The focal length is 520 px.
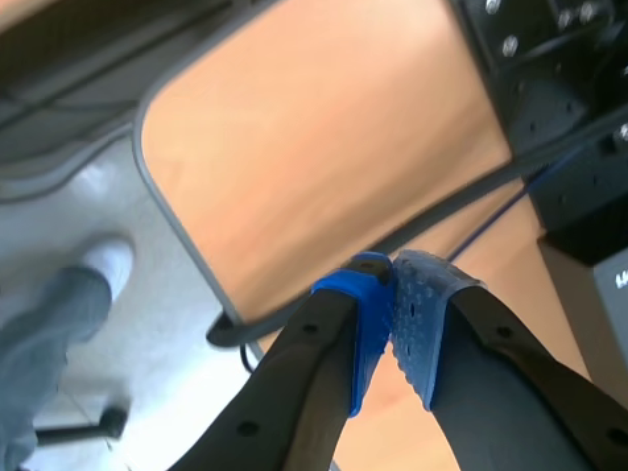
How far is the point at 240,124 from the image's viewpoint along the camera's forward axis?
0.363 meters

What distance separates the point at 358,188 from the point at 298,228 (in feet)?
0.172

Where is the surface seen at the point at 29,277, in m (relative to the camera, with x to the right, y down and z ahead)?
(-0.595, 0.089, 1.114)

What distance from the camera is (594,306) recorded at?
341 mm

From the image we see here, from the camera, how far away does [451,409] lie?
0.102 metres

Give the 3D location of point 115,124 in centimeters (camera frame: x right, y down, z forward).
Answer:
(-38.7, -21.6, 104.3)

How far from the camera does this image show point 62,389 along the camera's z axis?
3.832 feet

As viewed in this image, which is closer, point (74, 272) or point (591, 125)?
point (591, 125)

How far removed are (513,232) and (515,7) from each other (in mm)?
159

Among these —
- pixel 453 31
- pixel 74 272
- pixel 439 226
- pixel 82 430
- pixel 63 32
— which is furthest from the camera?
pixel 82 430

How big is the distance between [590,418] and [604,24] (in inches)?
12.35

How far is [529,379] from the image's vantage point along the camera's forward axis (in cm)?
7.4

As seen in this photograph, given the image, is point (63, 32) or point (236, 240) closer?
point (236, 240)

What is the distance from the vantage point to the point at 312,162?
1.220ft

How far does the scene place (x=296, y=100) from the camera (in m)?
0.361

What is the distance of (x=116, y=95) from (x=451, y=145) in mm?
486

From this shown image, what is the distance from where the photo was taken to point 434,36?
0.357 m

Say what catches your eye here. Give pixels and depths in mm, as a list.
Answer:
- white shoe (115,263): 1067 mm
